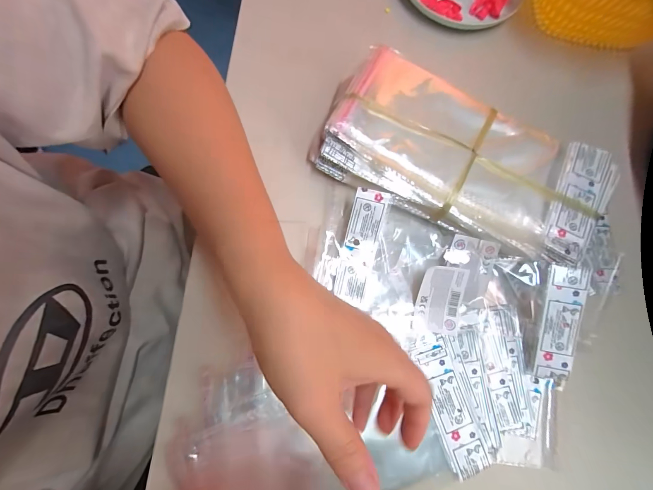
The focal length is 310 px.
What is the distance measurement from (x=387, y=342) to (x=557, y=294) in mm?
178

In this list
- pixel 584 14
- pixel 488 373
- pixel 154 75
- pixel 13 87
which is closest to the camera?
pixel 13 87

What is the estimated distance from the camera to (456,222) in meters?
0.279

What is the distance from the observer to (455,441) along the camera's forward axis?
0.259 metres

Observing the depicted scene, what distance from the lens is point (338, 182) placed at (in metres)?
0.301

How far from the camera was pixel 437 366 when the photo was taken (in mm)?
269

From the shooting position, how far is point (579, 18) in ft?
1.056

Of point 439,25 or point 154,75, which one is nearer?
point 154,75

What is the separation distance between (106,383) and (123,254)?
0.398 feet

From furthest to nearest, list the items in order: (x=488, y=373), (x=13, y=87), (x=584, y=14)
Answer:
(x=584, y=14) > (x=488, y=373) > (x=13, y=87)

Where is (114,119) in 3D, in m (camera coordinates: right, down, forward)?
(-0.157, -0.092, 0.231)

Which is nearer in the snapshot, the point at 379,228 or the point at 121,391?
the point at 379,228

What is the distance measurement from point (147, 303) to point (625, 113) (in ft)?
1.853

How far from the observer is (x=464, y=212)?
0.274m

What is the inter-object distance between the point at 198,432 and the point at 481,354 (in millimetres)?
243

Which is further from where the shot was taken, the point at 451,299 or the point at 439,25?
the point at 439,25

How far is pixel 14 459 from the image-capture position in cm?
24.4

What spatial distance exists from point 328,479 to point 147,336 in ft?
0.710

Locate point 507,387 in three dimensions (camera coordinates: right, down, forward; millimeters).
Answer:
(158, 124, 274)

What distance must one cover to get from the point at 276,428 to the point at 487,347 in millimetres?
194

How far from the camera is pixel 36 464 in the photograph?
0.255 metres

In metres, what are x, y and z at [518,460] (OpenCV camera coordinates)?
(0.163, 0.182, 0.265)

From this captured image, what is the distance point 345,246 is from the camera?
281mm
